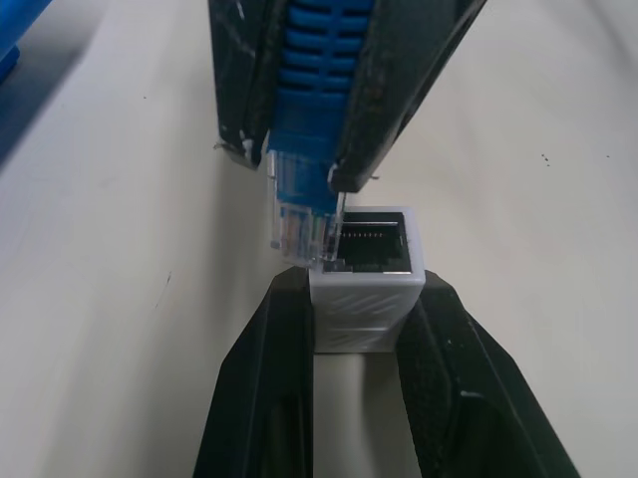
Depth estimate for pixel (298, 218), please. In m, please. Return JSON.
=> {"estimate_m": 0.067}
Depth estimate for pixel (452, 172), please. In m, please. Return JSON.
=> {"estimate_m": 0.126}
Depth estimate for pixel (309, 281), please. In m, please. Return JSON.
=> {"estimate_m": 0.078}
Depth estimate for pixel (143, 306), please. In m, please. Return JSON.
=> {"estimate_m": 0.098}
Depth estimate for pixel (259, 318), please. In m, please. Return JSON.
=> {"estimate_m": 0.070}
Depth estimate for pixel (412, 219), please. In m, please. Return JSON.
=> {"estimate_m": 0.080}
